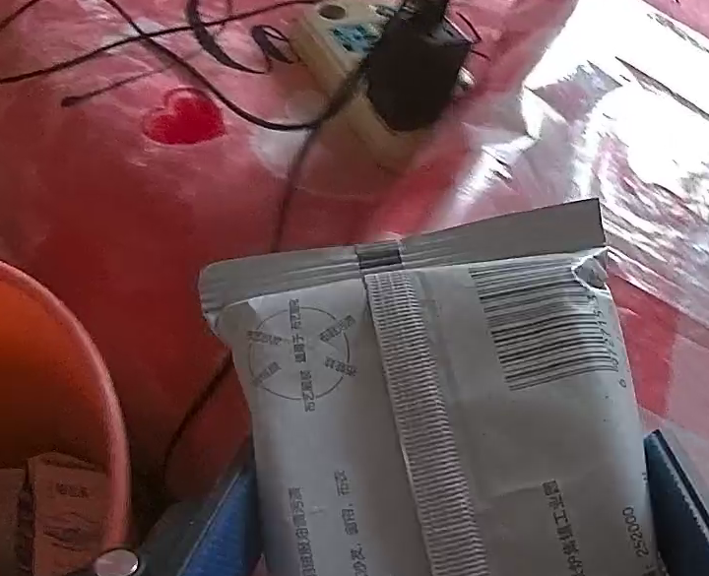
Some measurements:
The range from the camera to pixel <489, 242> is 12 cm.
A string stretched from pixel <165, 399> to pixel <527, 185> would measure 20 cm.
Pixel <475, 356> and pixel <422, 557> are 4 cm apart.
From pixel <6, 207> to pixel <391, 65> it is 28 cm.
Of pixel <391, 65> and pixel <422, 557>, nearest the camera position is pixel <422, 557>.
